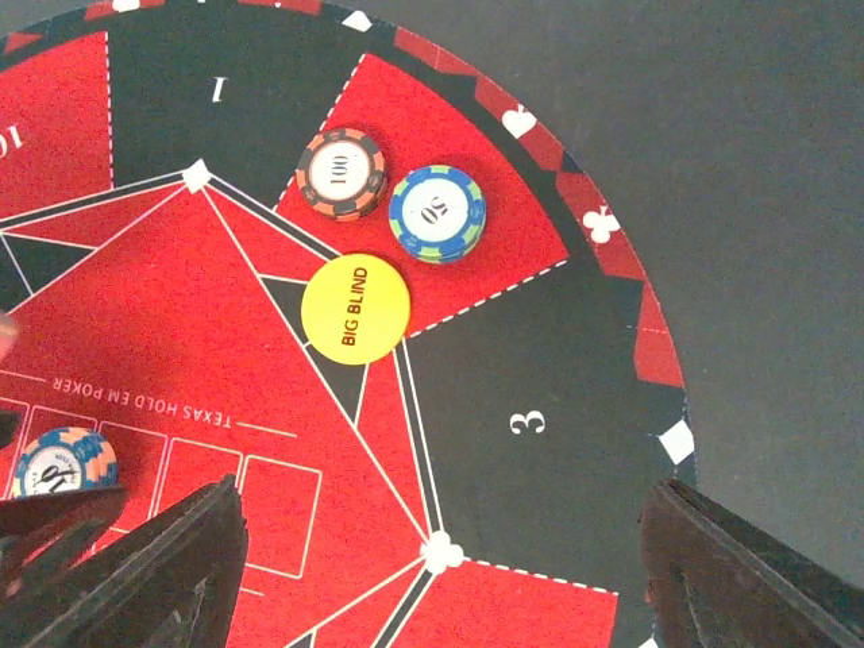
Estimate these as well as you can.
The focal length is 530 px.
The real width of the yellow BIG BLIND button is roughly 2in.
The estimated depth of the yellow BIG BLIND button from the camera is 9in.
